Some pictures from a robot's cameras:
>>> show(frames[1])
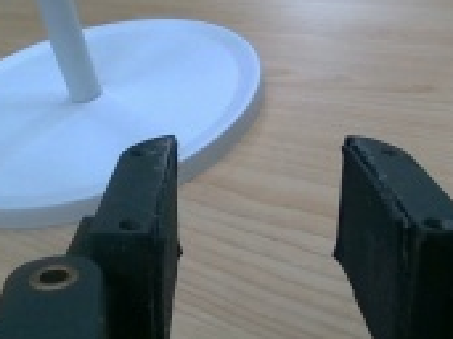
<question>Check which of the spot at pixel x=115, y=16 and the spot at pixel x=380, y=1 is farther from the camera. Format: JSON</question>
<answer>{"estimate": "spot at pixel x=115, y=16"}</answer>
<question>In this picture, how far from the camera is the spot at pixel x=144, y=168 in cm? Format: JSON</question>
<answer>{"estimate_cm": 9.3}</answer>
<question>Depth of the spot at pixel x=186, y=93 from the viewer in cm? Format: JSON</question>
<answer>{"estimate_cm": 32.2}</answer>
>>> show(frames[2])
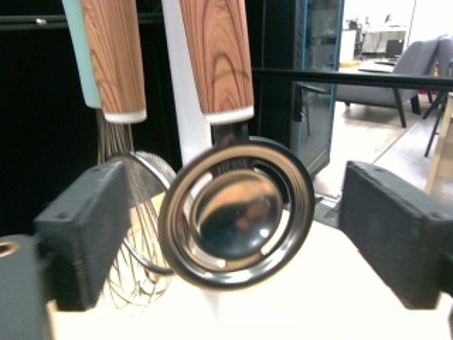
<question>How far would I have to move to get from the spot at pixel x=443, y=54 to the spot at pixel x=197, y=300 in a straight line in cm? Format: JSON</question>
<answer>{"estimate_cm": 338.3}</answer>
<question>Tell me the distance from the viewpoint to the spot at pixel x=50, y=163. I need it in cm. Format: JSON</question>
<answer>{"estimate_cm": 106.9}</answer>
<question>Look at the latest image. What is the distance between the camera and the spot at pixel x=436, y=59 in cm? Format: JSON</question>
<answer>{"estimate_cm": 293.6}</answer>
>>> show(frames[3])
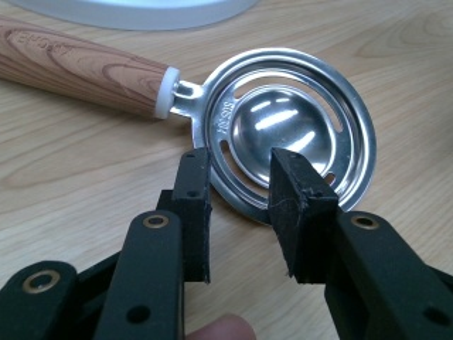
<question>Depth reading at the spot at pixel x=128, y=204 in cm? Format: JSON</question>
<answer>{"estimate_cm": 10.3}</answer>
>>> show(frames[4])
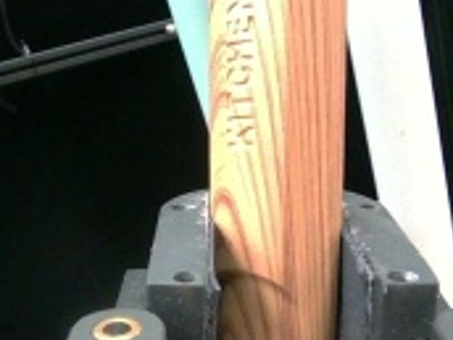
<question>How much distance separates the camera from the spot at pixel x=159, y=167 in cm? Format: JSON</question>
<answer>{"estimate_cm": 116.9}</answer>
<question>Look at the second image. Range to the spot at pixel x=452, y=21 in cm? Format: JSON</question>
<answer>{"estimate_cm": 376.7}</answer>
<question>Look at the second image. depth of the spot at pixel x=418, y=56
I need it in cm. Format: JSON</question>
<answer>{"estimate_cm": 282.9}</answer>
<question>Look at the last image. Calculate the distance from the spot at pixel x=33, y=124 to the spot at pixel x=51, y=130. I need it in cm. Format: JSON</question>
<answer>{"estimate_cm": 3.4}</answer>
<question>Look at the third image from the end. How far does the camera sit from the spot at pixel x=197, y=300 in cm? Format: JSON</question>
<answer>{"estimate_cm": 40.5}</answer>
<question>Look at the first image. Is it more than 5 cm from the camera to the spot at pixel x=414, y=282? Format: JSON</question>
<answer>{"estimate": true}</answer>
